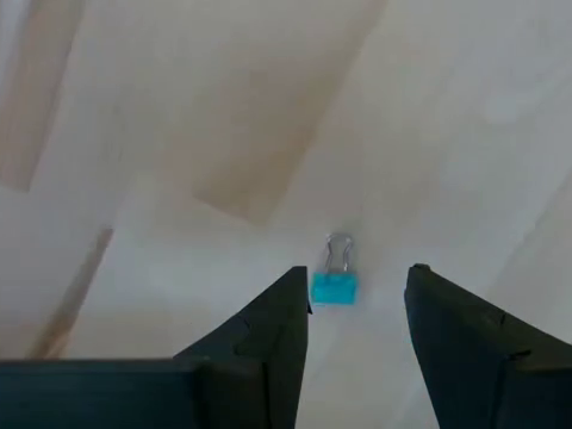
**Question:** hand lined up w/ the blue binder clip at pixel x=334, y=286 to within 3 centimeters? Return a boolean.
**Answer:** True

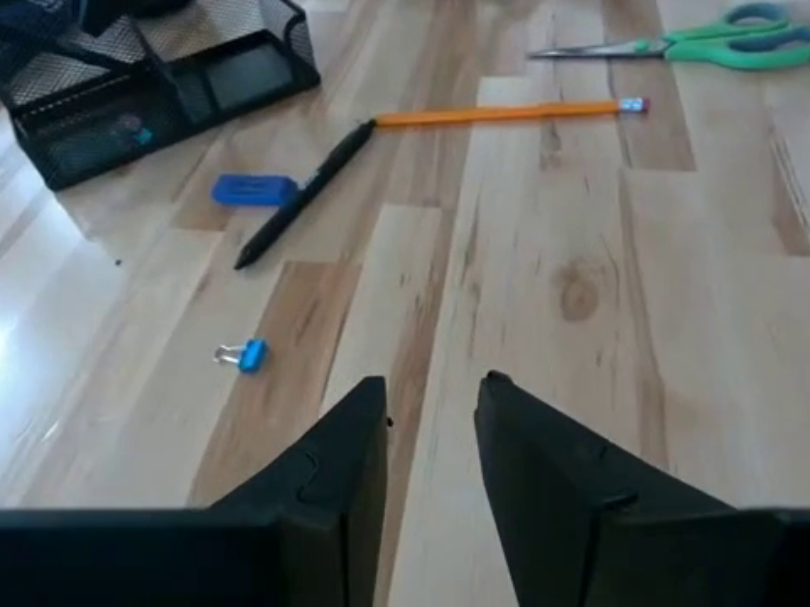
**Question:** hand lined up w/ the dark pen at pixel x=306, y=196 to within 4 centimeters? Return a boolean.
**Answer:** False

